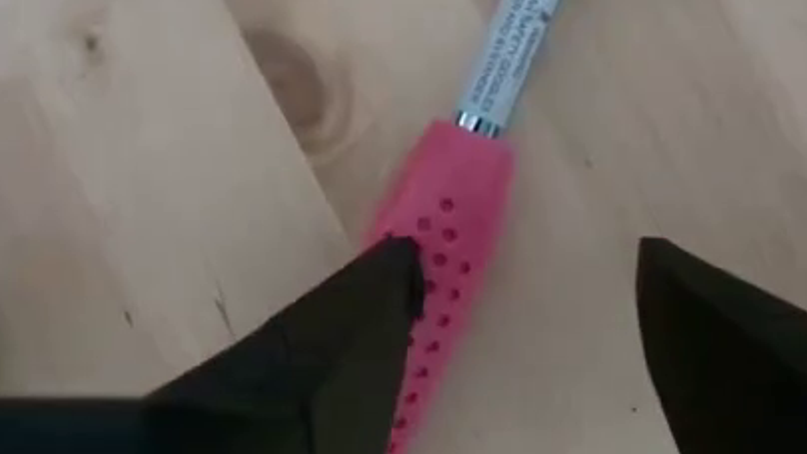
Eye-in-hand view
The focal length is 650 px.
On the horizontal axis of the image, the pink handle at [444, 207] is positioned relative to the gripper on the left.
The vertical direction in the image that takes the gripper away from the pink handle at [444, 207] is down.
